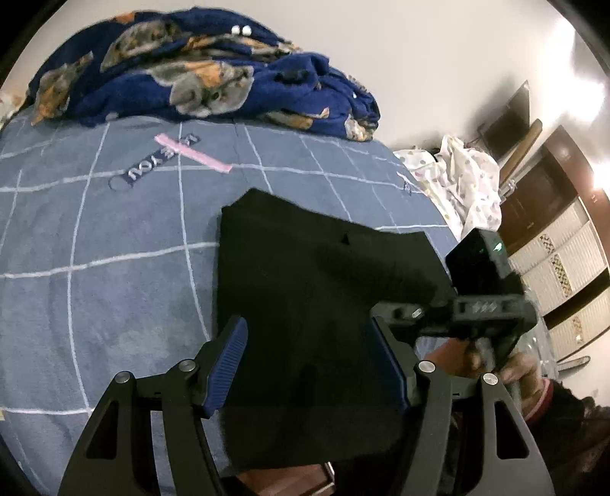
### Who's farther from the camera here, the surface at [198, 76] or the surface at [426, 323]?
Probably the surface at [198, 76].

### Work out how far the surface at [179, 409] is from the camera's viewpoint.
Roughly 5.1 cm from the viewpoint.

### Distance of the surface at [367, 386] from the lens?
Approximately 20.5 cm.

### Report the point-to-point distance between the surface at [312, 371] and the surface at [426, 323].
It comes to 10.9 cm.

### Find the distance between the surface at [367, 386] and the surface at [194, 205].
It's about 26.6 cm.

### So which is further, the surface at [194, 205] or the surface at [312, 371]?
The surface at [194, 205], I'd say.

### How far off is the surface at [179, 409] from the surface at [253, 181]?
Straight line: 29.3 cm.

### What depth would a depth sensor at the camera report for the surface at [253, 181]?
About 30.2 cm from the camera.

